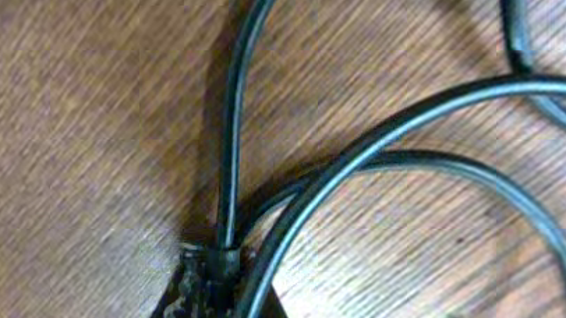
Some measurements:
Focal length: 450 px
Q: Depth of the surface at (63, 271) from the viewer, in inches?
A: about 3.9 in
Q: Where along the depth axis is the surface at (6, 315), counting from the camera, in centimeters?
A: about 10.5 cm
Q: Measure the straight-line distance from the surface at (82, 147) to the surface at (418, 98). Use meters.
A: about 0.064 m
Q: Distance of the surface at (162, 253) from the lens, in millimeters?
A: about 98 mm
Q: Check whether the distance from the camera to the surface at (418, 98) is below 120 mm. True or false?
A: true
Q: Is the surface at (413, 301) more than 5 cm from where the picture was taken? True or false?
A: true
